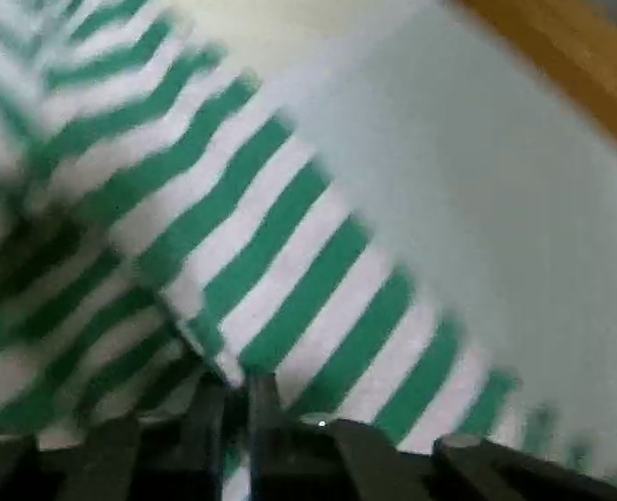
point (358, 495) to point (195, 427) dist (cm) ... 3.8
3D dist point (182, 380) to point (273, 68) (cm) ... 15.7
line length point (345, 137) to point (456, 236) (cm) ... 6.0
